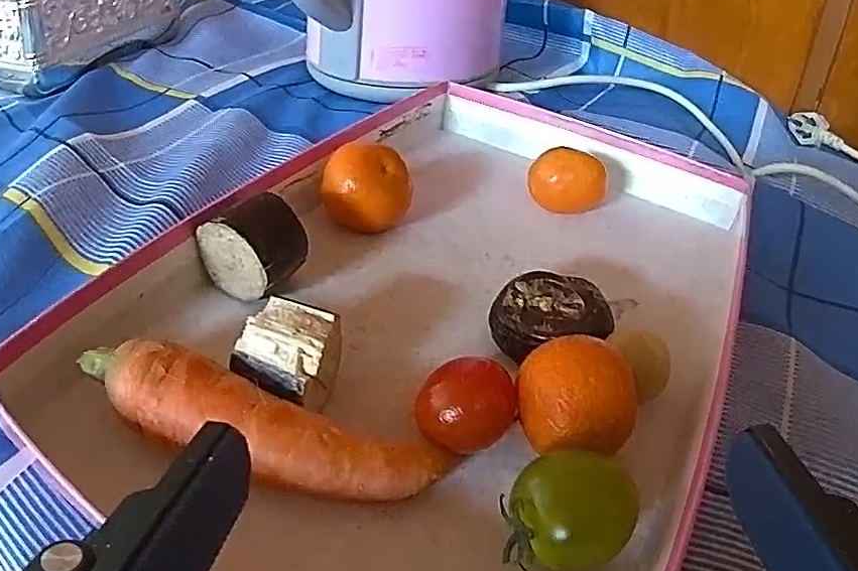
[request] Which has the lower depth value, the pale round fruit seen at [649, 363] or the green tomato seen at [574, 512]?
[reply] The green tomato.
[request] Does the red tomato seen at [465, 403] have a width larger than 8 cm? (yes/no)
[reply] No.
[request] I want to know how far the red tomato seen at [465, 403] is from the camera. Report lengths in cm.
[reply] Around 16.8 cm.
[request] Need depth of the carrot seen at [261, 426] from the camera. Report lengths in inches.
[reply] Around 5.8 in.
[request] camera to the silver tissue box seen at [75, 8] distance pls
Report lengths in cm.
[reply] Around 36.9 cm.
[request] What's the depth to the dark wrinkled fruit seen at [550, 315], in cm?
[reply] Around 20.9 cm.
